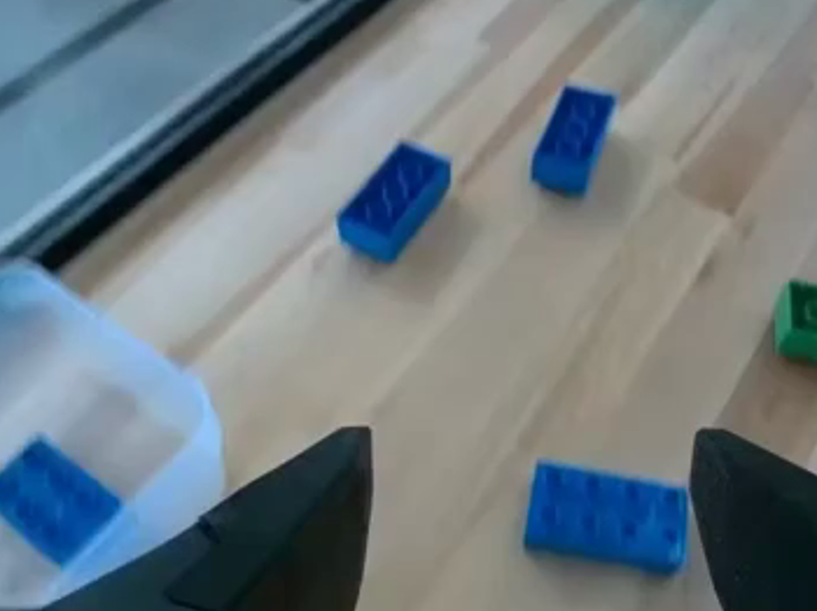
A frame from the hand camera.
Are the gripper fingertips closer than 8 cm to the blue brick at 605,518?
No

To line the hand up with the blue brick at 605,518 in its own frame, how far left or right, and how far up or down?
4.1 cm right; 11.9 cm down

